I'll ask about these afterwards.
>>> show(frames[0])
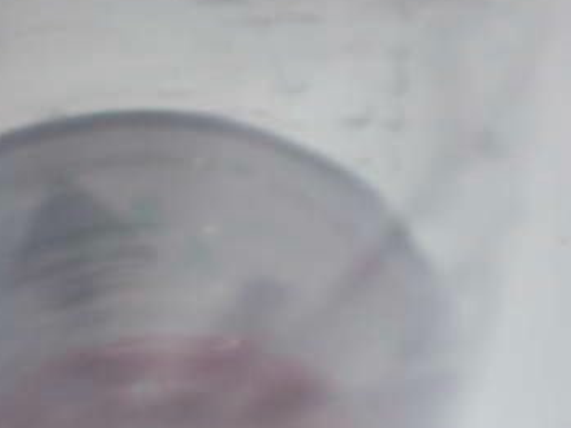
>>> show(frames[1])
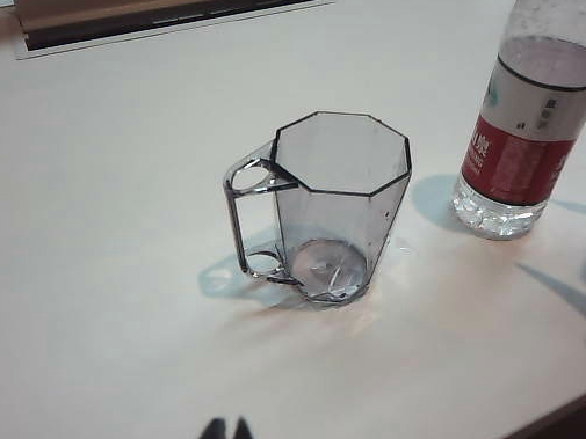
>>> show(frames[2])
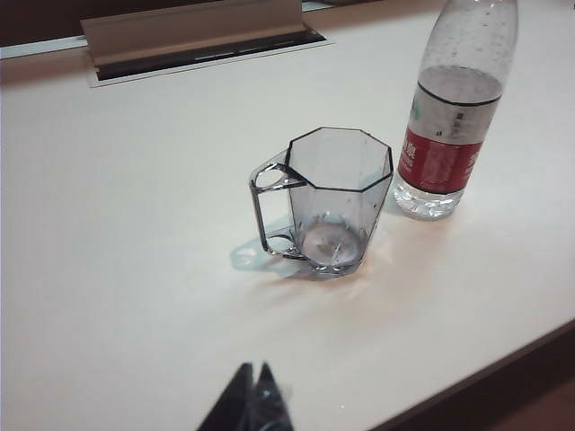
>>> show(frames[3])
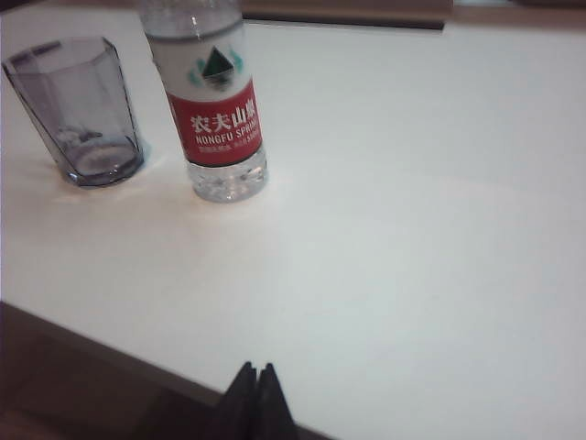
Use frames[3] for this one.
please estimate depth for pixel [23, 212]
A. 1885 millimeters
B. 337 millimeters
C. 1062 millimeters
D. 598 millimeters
B.
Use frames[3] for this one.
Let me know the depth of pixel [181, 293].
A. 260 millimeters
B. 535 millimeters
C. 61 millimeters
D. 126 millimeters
A.
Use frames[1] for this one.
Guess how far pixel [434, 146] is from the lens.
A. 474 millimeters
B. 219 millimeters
A.
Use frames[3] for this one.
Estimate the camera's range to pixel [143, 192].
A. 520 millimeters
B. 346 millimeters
B.
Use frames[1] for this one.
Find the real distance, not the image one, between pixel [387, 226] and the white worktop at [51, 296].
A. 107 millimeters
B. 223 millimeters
B.
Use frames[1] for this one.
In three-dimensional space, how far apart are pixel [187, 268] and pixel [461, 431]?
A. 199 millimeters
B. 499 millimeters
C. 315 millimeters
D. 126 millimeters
A.
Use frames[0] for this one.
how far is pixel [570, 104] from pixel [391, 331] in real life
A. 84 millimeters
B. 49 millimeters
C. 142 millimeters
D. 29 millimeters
C.
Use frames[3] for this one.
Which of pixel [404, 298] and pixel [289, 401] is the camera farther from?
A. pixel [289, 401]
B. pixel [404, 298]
B.
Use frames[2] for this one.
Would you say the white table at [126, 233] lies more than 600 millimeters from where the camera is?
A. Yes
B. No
B.
